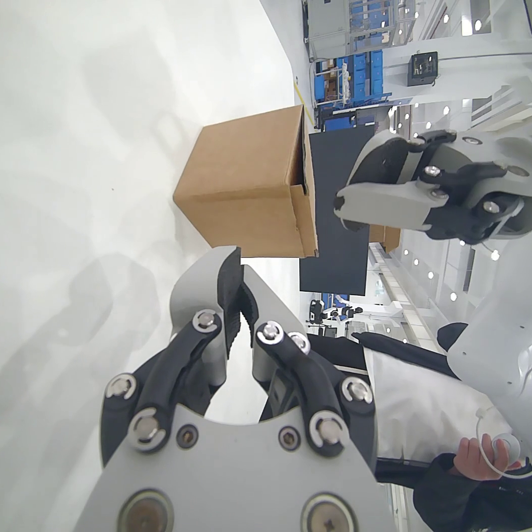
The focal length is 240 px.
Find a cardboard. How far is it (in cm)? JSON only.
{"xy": [245, 189], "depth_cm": 15.0}
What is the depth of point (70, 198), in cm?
10.7
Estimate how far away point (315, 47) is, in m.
4.714
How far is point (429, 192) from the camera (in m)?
0.127
